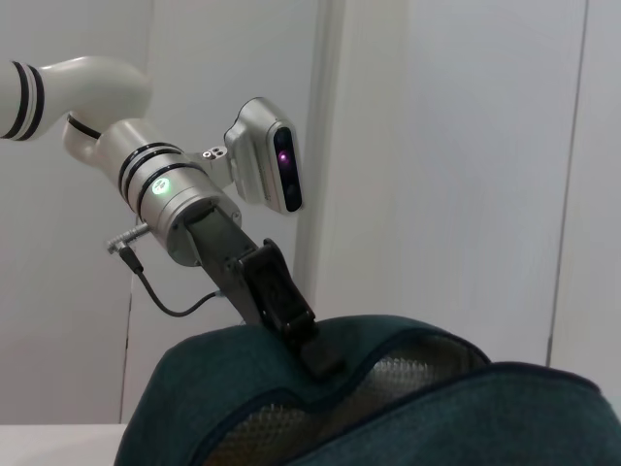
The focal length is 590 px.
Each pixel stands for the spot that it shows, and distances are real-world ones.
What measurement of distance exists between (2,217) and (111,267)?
0.863 feet

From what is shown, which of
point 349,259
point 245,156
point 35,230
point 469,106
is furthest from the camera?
point 35,230

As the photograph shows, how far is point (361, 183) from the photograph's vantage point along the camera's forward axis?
1.054m

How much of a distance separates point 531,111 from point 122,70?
16.54 inches

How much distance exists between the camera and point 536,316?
61.8 cm

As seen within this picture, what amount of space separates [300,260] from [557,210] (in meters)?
0.817

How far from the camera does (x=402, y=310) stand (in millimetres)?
871

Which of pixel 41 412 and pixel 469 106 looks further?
pixel 41 412

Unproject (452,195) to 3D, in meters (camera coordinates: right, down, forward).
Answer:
(0.177, -0.051, 0.770)

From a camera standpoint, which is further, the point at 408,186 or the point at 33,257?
the point at 33,257

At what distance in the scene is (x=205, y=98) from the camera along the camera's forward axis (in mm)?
1386

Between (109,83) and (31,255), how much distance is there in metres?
1.027

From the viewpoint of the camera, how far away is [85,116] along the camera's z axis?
0.521m

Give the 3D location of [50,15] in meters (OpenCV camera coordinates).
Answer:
(-0.594, -0.490, 1.323)

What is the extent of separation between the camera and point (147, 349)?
149.1 cm

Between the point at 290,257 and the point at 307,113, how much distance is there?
35.3 centimetres

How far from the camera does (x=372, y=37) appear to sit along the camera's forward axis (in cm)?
104.4

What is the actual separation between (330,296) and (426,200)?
394mm

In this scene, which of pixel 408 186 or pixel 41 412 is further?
pixel 41 412

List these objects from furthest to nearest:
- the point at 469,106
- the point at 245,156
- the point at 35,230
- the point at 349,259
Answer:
1. the point at 35,230
2. the point at 349,259
3. the point at 469,106
4. the point at 245,156

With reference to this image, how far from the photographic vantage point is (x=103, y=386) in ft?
4.853

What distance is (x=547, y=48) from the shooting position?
2.041ft

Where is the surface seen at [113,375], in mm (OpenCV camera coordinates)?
(-511, 352, 1481)
